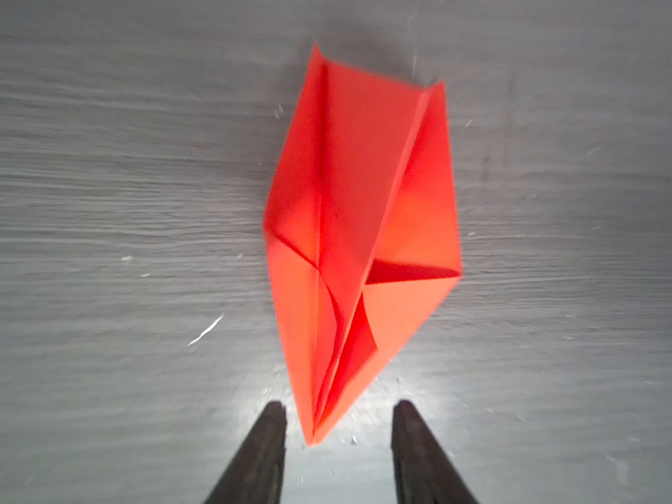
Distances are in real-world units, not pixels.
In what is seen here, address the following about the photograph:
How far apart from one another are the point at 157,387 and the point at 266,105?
16.4 centimetres

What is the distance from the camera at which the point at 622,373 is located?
0.224m

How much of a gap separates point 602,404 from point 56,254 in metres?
0.360

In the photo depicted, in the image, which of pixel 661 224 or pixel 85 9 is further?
pixel 661 224

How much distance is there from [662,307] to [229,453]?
1.010ft

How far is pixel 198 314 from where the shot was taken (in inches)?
7.18

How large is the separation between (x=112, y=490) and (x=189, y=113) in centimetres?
21.1

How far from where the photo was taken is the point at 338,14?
170 millimetres

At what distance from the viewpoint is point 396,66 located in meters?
0.178

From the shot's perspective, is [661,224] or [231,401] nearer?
[231,401]

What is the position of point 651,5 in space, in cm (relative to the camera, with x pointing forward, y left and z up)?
(19.2, -20.0, 14.6)

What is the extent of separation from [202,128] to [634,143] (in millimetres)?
271

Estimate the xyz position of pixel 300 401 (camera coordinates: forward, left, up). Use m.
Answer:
(0.167, 0.018, -0.073)

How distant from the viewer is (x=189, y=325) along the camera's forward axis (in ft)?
0.599

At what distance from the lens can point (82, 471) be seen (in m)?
0.187

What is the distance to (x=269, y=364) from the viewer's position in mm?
192

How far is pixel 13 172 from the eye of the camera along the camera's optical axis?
161 mm

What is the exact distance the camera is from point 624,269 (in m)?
0.214

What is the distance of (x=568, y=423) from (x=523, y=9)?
258 mm

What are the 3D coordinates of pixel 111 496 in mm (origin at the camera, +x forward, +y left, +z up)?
(191, 134, -136)

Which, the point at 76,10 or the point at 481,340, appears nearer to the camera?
the point at 76,10
